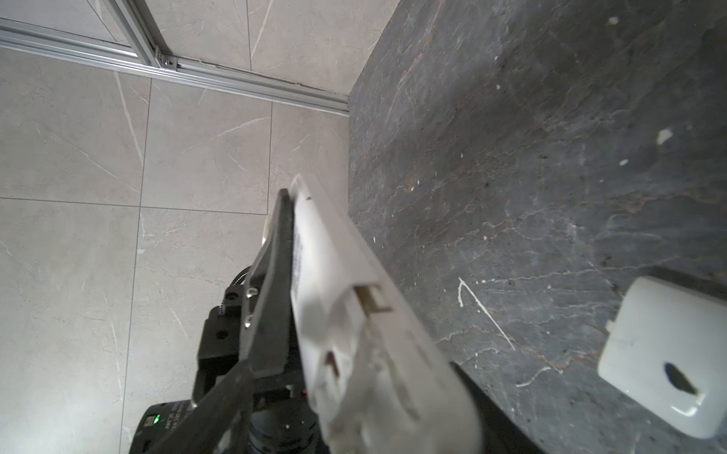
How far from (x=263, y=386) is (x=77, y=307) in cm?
63.6

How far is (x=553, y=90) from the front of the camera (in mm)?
169

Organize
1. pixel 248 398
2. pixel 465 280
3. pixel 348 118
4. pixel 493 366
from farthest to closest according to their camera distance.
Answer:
pixel 348 118 → pixel 465 280 → pixel 493 366 → pixel 248 398

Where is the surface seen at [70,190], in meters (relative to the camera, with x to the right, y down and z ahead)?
(-0.538, -0.068, 0.491)

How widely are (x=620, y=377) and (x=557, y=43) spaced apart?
18.8 cm

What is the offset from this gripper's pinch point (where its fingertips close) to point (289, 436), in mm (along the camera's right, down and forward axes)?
(-29, 50, 37)

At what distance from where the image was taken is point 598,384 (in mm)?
141

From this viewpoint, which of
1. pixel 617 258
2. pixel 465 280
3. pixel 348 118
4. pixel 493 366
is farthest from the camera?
pixel 348 118

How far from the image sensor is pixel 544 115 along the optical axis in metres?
0.174

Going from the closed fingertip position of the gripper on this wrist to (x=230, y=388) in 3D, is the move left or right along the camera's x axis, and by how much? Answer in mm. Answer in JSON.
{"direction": "left", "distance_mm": 32}

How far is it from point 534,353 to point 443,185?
0.159 metres

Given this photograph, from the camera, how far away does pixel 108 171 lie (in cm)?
51.3

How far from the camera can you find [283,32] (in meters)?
0.479

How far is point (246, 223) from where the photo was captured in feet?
1.937

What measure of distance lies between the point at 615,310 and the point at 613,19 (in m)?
0.150

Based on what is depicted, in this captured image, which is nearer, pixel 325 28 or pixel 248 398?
pixel 248 398

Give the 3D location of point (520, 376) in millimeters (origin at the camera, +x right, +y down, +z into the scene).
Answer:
(124, 100, 183)

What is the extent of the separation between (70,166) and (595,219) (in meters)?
0.773

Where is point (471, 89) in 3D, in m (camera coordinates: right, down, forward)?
(0.116, -0.122, 0.239)

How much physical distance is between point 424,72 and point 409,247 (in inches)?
8.05

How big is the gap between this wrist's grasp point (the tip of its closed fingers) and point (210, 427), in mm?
47

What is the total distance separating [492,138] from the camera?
0.701 feet

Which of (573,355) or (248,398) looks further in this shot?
(573,355)

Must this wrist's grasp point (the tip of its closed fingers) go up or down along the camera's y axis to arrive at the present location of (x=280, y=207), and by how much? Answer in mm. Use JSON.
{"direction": "up", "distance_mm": 59}

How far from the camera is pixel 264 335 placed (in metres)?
0.117

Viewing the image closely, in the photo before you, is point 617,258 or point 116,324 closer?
point 617,258

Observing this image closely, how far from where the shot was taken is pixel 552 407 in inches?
6.37
